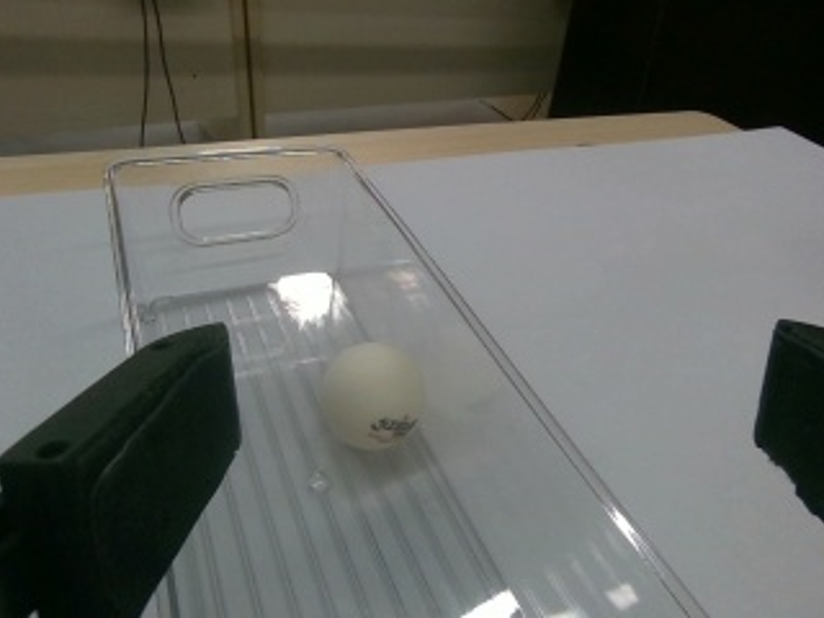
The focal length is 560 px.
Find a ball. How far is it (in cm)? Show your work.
Pixel: (372, 395)
Edge pixels: (372, 343), (372, 449)
Size in pixels = 449 - 343 = 106 px
Actual size: about 3.8 cm
Distance = focal length * actual size / size in pixels = 560 * 3.8 / 106 = 20.1 cm
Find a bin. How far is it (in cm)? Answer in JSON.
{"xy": [140, 233], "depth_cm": 24.6}
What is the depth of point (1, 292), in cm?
25.8
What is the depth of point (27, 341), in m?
0.24
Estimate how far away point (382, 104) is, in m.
1.60
